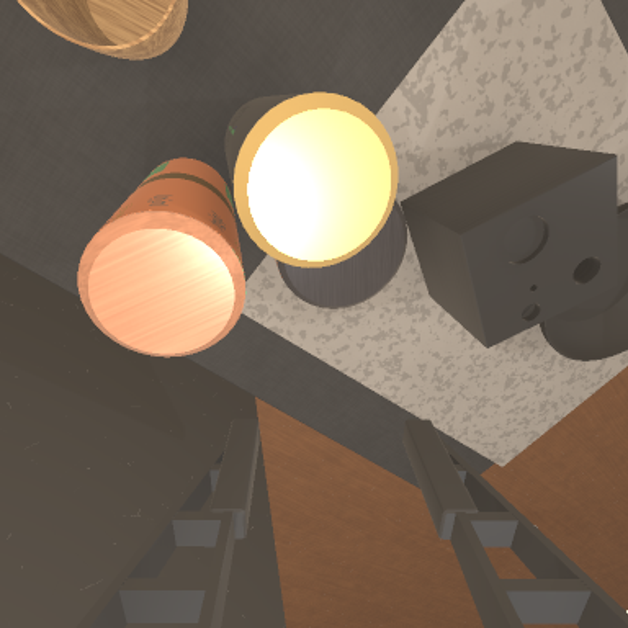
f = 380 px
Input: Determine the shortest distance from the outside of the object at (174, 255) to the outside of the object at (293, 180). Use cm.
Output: 0.7 cm
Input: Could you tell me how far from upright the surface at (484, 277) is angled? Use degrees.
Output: 90 deg
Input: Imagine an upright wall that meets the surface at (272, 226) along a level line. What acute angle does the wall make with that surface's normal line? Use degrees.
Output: 0 deg
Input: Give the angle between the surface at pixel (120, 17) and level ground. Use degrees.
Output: 0 deg
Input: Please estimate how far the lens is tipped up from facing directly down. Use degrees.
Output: 32 deg
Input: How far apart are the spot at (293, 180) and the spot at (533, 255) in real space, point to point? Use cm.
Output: 16.8 cm
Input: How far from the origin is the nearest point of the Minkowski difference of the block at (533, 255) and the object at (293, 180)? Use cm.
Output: 7.0 cm
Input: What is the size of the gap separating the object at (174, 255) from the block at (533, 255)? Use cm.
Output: 11.4 cm
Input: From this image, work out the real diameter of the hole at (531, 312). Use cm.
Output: 1.2 cm
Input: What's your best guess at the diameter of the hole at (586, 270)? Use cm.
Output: 1.7 cm
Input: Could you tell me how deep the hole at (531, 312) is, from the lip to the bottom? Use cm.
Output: 0.5 cm
